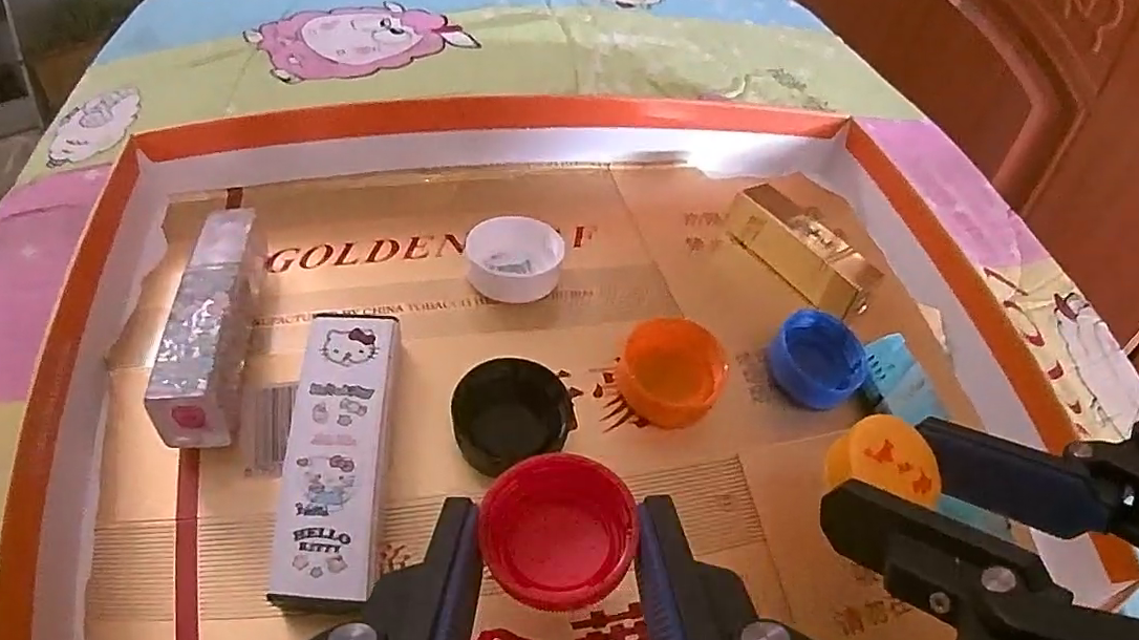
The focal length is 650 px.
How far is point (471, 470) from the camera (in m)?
0.161
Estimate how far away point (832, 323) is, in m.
0.191
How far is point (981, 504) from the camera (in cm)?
13.4
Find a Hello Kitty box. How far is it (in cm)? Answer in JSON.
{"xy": [339, 455], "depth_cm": 14.4}
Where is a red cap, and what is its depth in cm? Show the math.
Pixel: (559, 546)
Opposite edges: (557, 452), (557, 612)
Size in pixels = 612 - 452 = 160 px
Physical size: about 3.0 cm
Distance = focal length * physical size / size in pixels = 650 * 3.0 / 160 = 12.2 cm
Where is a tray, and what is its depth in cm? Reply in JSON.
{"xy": [63, 370], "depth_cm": 13.7}
